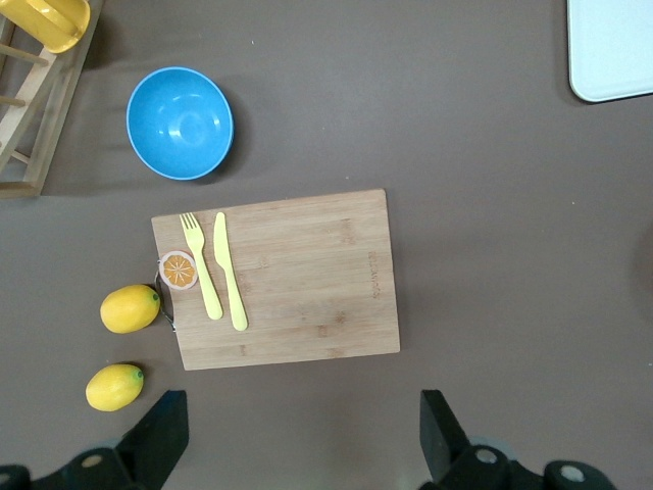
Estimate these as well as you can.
Q: Width of the cutting board please.
(A) 6.5in (B) 9.4in (C) 4.4in (D) 3.0in
A: B
Q: distance camera the cutting board
(A) 22.2in (B) 4.7in (C) 10.2in
A: A
Q: From the image, estimate how long the cutting board really is.
(A) 6.5in (B) 13.4in (C) 3.1in (D) 27.7in
A: B
